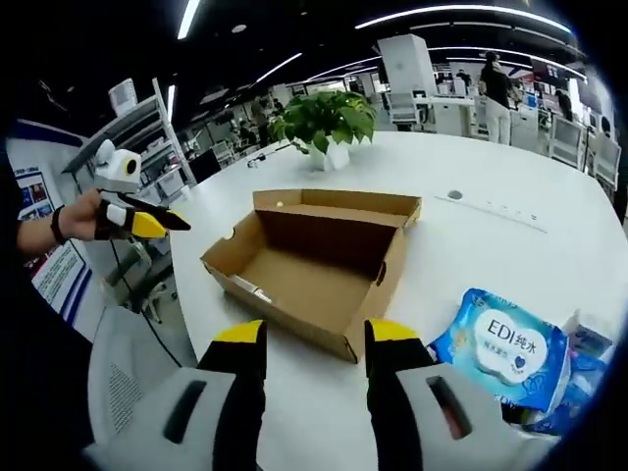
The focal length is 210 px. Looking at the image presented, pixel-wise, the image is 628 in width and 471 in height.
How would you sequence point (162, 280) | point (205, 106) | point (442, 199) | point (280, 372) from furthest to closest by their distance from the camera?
point (205, 106), point (162, 280), point (442, 199), point (280, 372)

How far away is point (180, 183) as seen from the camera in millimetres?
1930

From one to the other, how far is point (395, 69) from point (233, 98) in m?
4.653

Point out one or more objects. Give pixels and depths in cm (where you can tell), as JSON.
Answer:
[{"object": "plant", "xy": [324, 118], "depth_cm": 57.5}, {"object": "socket strip", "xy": [496, 208]}, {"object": "pack", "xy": [500, 343]}, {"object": "box", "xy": [315, 265], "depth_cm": 36.0}, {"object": "pale strip", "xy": [250, 287]}]

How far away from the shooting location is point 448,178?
46.0 centimetres

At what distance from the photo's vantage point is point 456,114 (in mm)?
1985

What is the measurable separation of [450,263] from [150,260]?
6.754 ft

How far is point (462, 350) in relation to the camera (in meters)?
0.140

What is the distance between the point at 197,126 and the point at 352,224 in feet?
21.407

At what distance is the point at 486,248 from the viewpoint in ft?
0.850

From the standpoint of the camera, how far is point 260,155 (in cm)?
126.7

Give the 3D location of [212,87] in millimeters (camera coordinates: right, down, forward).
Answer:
(-2785, -3928, 4097)

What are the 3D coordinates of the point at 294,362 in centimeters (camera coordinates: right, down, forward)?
(-2.6, 16.7, 22.7)

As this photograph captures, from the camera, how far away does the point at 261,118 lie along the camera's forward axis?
5534 millimetres

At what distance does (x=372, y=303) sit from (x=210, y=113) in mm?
6694

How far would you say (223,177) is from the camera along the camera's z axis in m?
1.289

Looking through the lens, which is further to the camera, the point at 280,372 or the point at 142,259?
the point at 142,259
